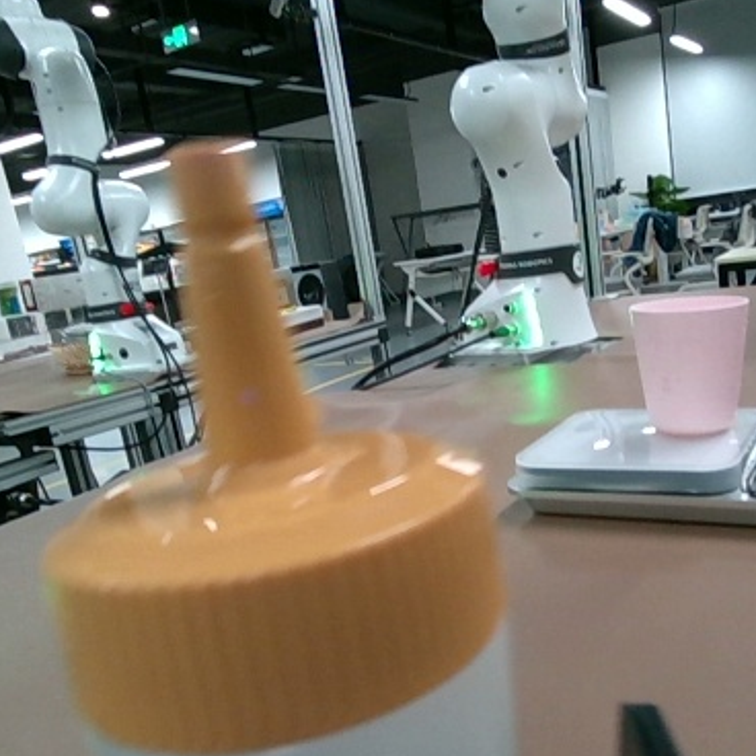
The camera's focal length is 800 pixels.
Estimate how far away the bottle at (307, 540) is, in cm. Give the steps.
Real size: about 4.8 cm
Endpoints: (45, 565), (493, 523)
Size in the image = sqrt((493 - 45)^2 + (565 - 523)^2) = 450 px
Depth = focal length * real size / size in the image = 800 * 4.8 / 450 = 8.5 cm
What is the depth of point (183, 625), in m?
0.077
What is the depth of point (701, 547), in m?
0.440
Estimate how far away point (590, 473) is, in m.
0.489
